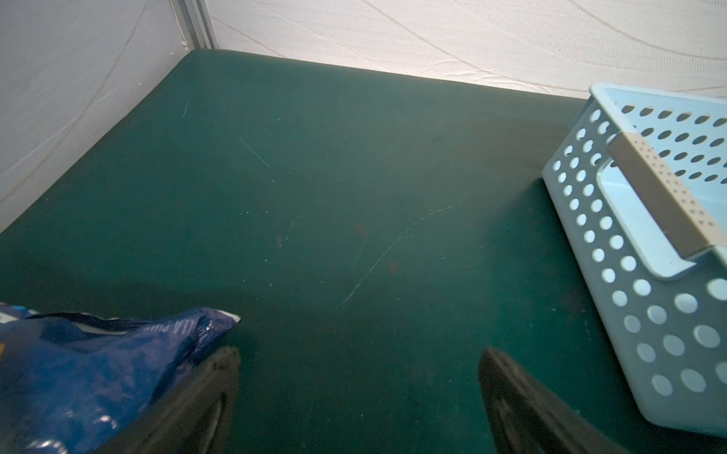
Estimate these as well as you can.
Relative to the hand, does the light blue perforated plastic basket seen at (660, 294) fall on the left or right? Right.
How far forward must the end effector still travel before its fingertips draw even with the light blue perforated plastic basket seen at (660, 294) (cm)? 4.1cm.
